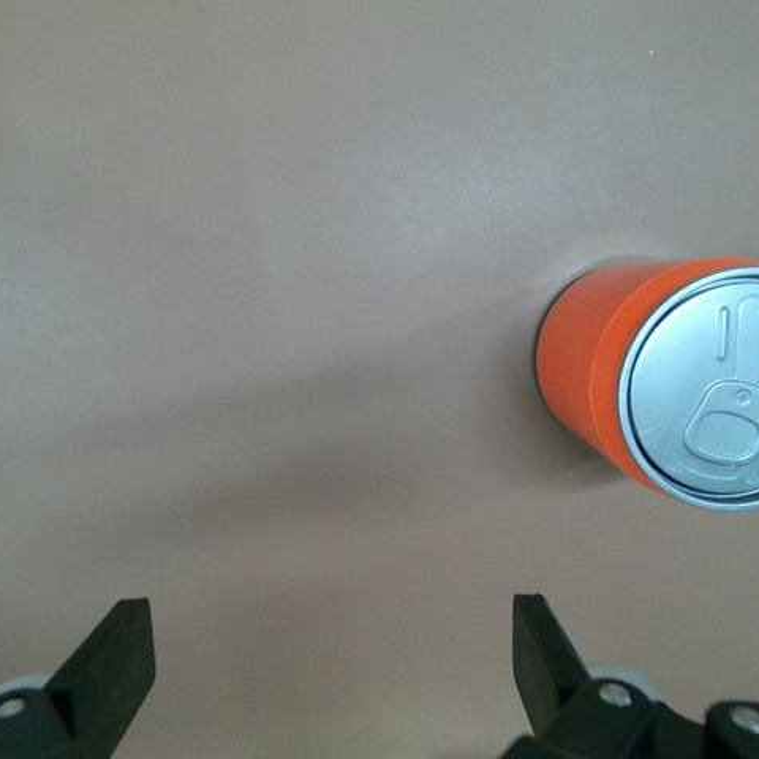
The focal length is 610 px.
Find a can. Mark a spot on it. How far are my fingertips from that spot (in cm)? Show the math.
Where the fingertips would meet: pixel (333, 604), depth ≈ 16.4 cm
Can: pixel (712, 375), depth ≈ 40.4 cm
Ahead = object depth − fingertip depth = 40.4 − 16.4 = 24.0 cm
Right of the fingertips ≈ 23.6 cm
Down from the fingertips ≈ -6.4 cm
Straight-line distance = √(ahead² + right² + down²) = √(24.0² + 23.6² + (-6.4)²) = 34.3 cm
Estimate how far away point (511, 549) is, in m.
0.647
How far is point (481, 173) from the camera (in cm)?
57.9
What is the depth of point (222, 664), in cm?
68.3
